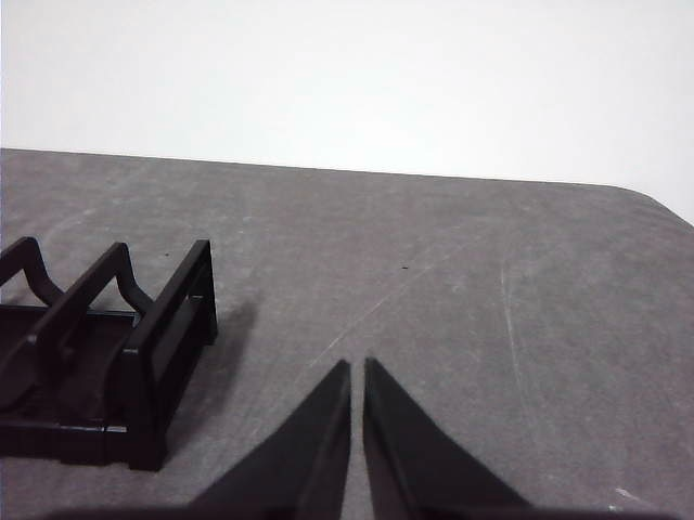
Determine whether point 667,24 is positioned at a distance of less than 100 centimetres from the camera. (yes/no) Yes
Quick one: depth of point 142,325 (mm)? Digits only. 240
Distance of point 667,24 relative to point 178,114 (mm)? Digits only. 664
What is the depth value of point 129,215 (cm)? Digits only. 53.2
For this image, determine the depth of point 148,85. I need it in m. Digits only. 0.675
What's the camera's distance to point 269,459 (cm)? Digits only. 7.7
